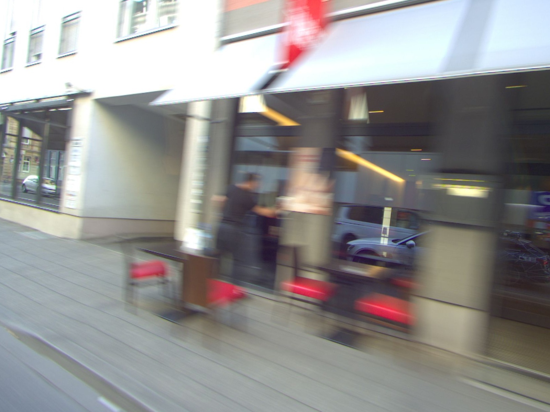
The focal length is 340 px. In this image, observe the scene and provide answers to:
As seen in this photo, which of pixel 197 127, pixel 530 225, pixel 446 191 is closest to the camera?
pixel 446 191

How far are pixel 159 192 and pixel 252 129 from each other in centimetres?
497

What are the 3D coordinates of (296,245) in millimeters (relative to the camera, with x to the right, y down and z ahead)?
(286, 508, 4480)

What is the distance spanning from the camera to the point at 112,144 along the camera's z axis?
8.14 meters

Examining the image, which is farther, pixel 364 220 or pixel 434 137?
pixel 364 220

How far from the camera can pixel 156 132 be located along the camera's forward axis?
904 centimetres

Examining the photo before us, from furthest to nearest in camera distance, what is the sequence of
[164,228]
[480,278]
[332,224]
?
1. [164,228]
2. [332,224]
3. [480,278]

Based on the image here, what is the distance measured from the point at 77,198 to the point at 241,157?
4.49 meters

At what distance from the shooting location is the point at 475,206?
130 inches

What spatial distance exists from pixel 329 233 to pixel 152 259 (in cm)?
402

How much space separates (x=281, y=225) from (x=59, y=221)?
231 inches

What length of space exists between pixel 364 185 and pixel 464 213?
27.5 ft

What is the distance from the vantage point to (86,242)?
7.75m

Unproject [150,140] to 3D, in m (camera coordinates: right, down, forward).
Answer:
(-3.14, -1.60, 8.90)

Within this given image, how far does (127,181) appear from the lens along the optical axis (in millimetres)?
8487

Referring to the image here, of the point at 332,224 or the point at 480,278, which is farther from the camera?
the point at 332,224

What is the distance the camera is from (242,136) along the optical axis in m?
5.17

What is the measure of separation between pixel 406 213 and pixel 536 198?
6120 millimetres

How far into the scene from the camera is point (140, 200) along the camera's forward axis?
8.85m

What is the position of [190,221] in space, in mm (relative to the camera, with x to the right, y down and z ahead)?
(-1376, 256, 5673)

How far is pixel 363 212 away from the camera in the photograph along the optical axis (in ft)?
38.9

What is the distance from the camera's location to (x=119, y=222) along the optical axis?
8.45m

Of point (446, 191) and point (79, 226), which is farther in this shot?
point (79, 226)
